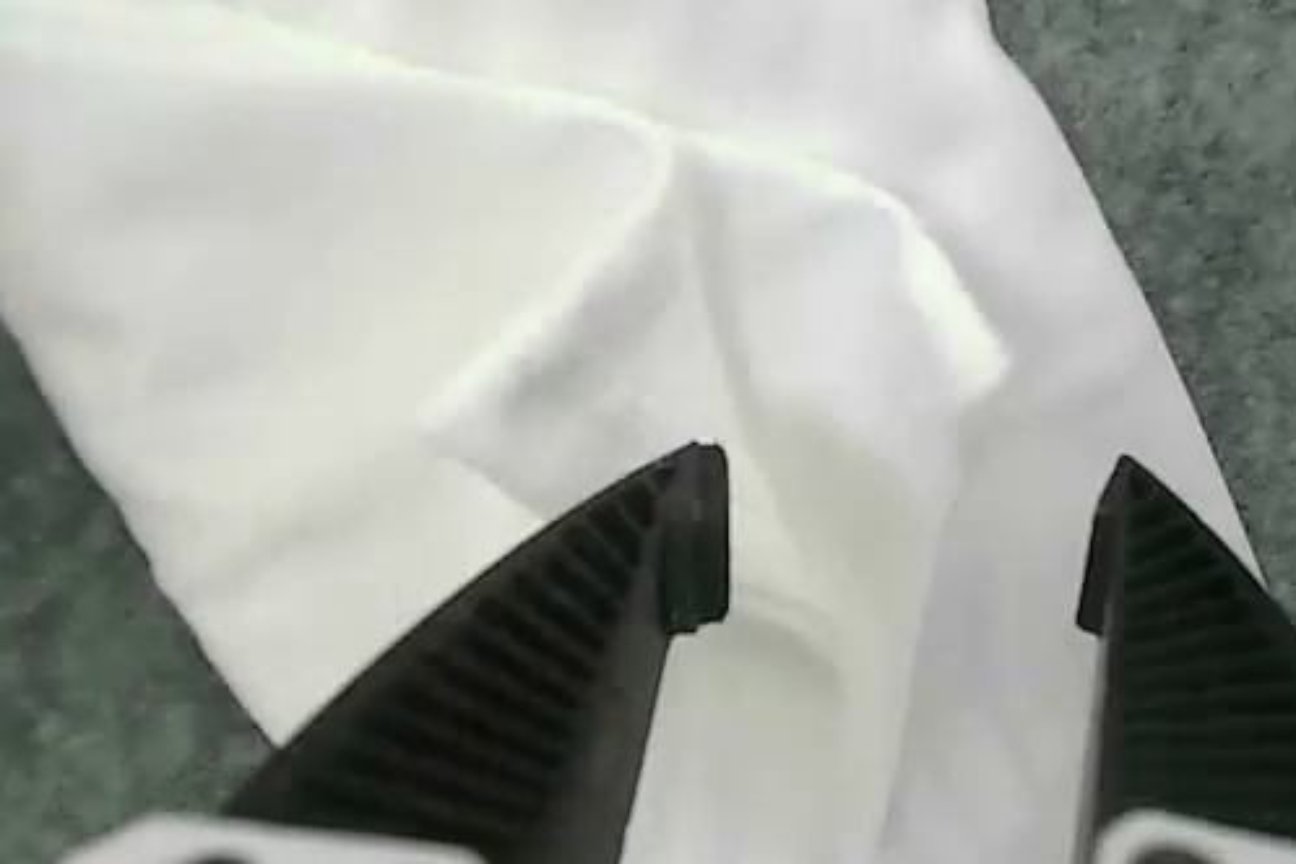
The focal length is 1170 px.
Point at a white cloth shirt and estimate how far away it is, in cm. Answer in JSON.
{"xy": [493, 102], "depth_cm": 13.3}
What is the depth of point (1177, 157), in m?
0.16
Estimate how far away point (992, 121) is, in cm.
14.3
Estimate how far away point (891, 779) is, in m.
0.16
